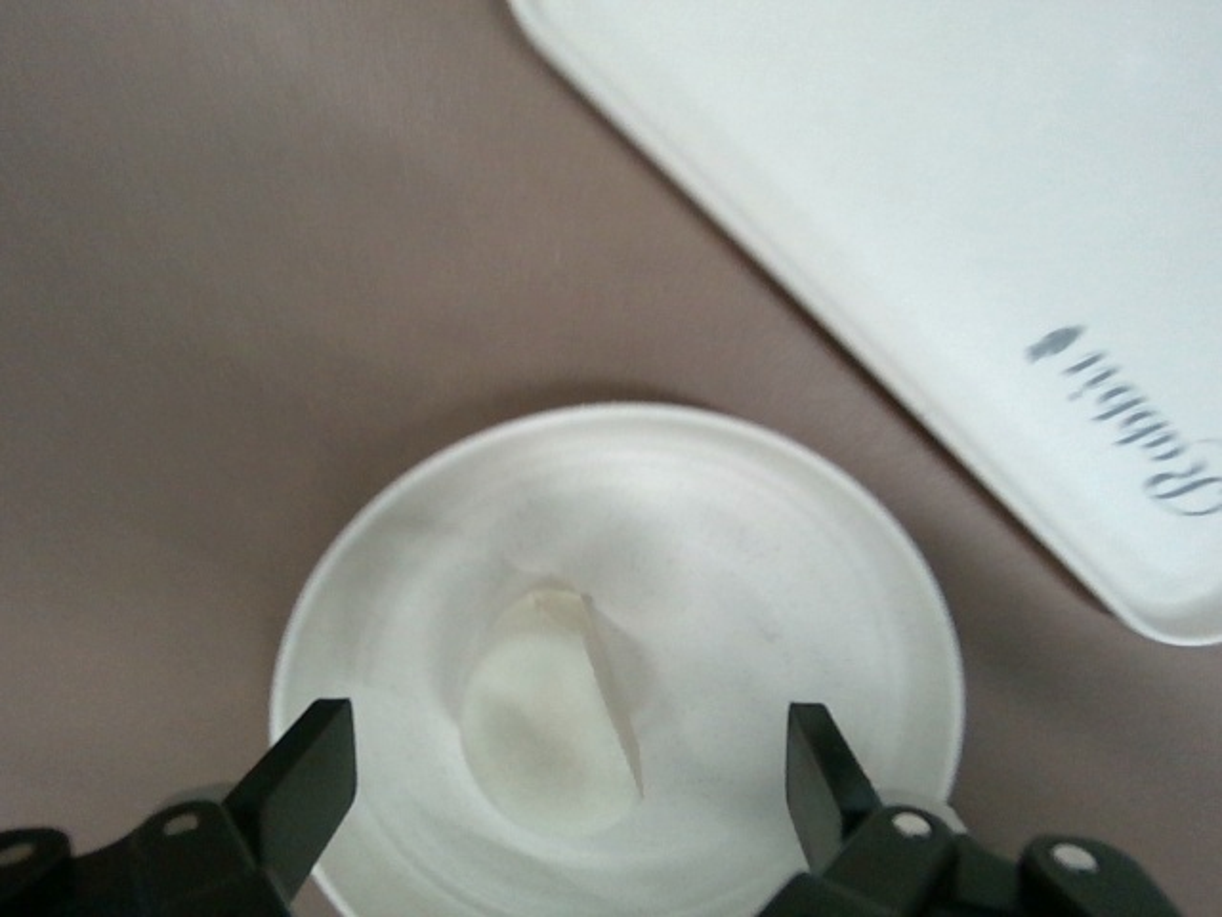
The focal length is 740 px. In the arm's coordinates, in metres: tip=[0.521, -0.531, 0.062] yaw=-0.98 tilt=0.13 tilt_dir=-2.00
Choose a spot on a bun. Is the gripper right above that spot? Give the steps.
Bun: at (554, 717)
Spot straight below the gripper: (569, 655)
Gap right in the image ≈ -0.005 m
Gap up in the image ≈ -0.015 m
Image right, in the arm's axes = (cos(yaw), sin(yaw)) = (cos(-0.98), sin(-0.98)) = (0.557, -0.830)
Image up, in the arm's axes = (-sin(yaw), cos(yaw)) = (0.830, 0.557)
Move = gap right × image right + gap up × image up = -0.005 × (0.557, -0.830) + (-0.015) × (0.830, 0.557) = (-0.015, -0.004) m
New position = tip + move = (0.521, -0.531) + (-0.015, -0.004) = (0.506, -0.535) m
Distance to move = √((-0.015)² + (-0.004)²) = 0.016 m
Lined up (within 0.02 m)? 0.016 < 0.02, so yes
